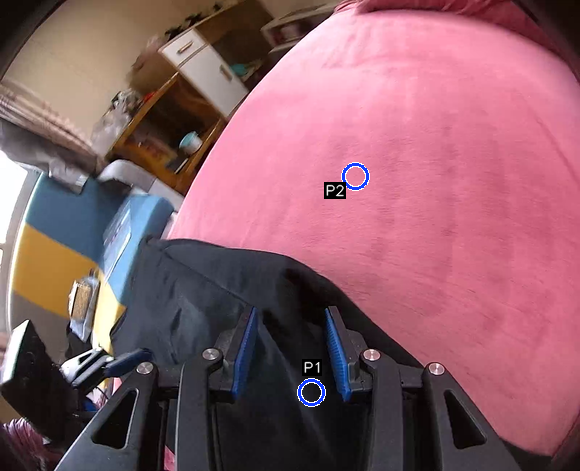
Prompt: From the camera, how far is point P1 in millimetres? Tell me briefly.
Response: About 114 mm from the camera.

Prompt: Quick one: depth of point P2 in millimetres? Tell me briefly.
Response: 173 mm or so.

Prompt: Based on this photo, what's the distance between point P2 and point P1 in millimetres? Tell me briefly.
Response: Looks like 164 mm.

